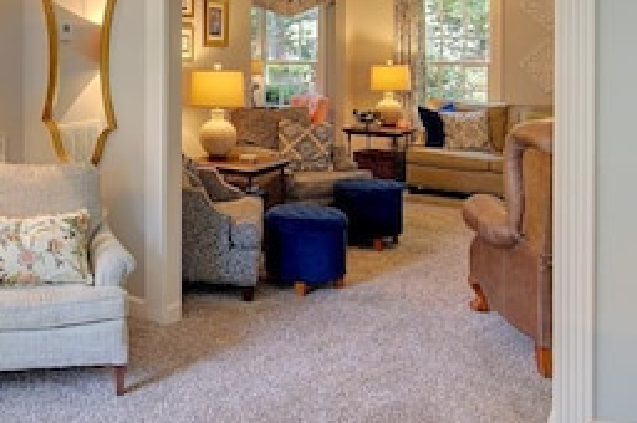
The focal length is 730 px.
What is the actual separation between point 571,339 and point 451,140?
4.75 metres

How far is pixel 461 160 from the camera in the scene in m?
7.36

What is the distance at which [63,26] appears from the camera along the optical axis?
3.87m

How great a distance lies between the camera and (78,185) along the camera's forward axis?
3448 millimetres

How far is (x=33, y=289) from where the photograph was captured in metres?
2.97

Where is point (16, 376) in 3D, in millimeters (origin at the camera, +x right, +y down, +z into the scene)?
(-1313, 720, 3136)

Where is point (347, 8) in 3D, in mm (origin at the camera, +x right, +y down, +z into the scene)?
(306, -2275, 8206)

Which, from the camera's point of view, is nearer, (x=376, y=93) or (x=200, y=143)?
(x=200, y=143)

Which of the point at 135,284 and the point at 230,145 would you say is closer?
the point at 135,284

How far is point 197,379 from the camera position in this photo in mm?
3293

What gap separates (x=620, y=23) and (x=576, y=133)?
1.32ft

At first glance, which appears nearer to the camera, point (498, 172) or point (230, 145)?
point (230, 145)

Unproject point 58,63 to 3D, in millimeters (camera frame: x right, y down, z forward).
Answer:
(-1481, -833, 3937)

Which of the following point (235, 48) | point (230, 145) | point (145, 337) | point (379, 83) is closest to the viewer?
point (145, 337)

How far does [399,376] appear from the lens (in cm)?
350

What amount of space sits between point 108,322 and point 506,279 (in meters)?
1.99

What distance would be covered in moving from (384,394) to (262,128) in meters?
3.21

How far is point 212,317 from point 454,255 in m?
2.19

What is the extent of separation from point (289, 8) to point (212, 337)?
453 centimetres

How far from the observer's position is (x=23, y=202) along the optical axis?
3.32 meters

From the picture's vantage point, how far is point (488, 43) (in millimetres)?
7986

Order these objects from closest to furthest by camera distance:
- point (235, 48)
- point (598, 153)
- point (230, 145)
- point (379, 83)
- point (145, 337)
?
point (598, 153) → point (145, 337) → point (230, 145) → point (235, 48) → point (379, 83)

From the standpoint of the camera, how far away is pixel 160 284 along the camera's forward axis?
12.7 ft
